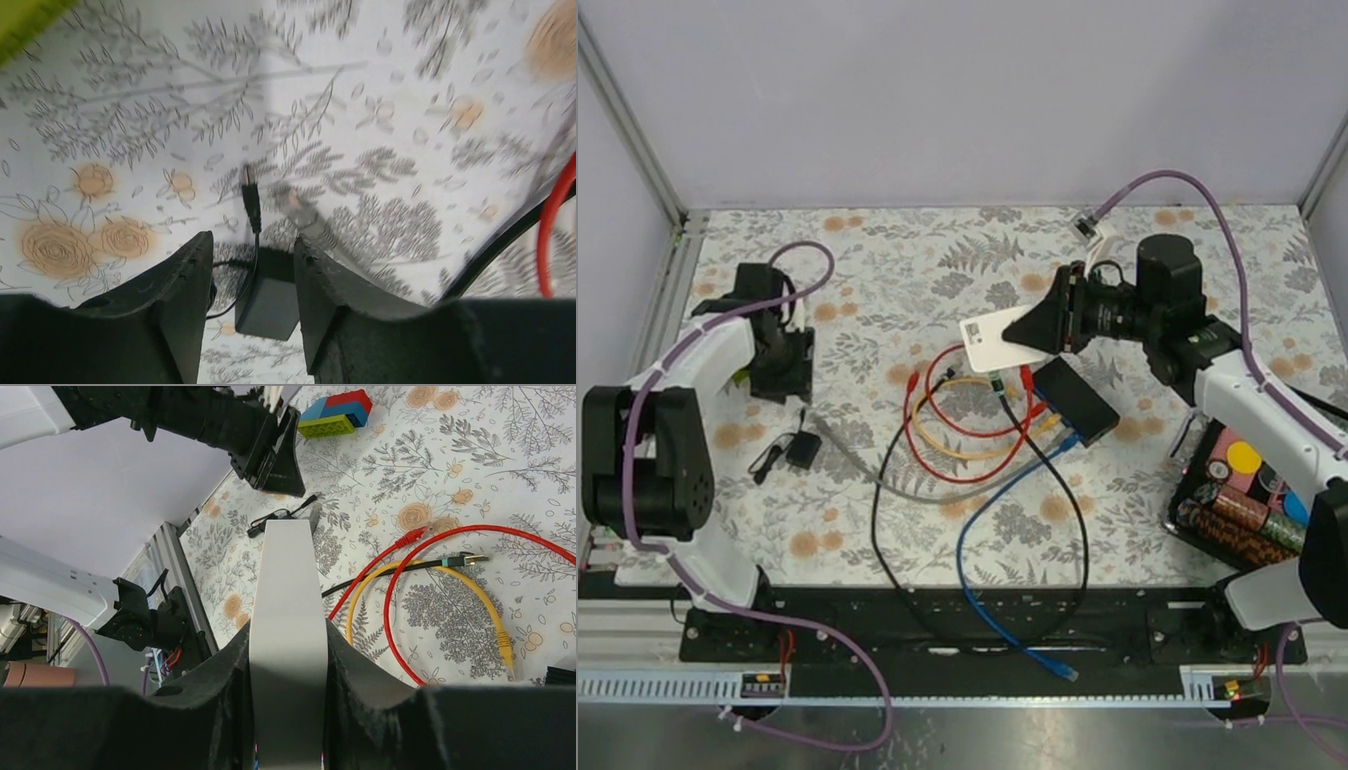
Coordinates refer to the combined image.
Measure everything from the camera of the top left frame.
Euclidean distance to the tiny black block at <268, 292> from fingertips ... 5 centimetres
